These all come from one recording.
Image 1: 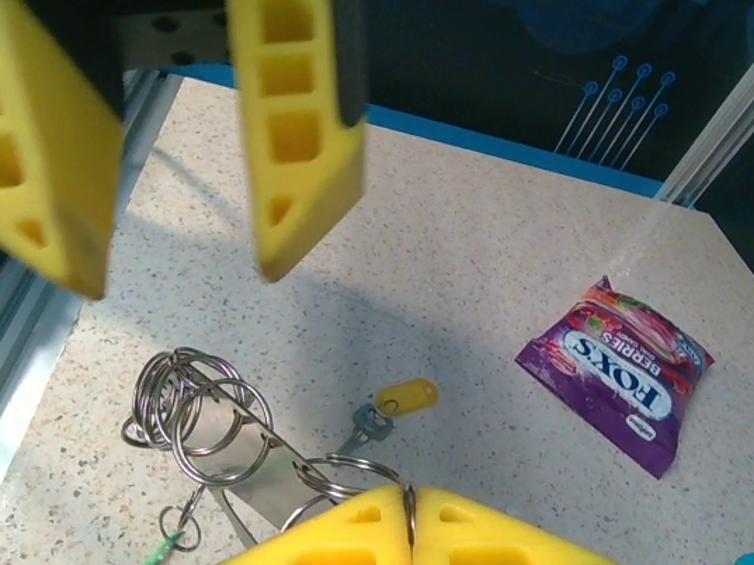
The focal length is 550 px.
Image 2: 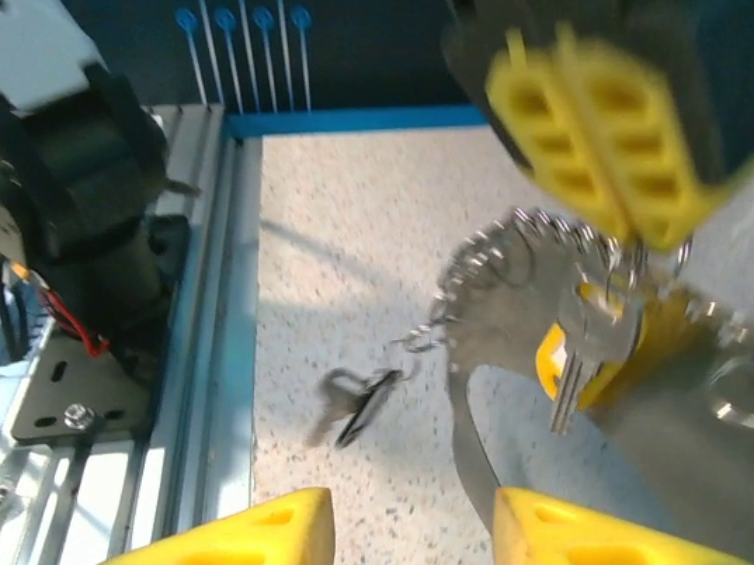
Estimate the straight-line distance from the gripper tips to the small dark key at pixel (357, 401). 227 mm.
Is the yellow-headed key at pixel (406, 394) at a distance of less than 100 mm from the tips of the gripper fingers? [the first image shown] No.
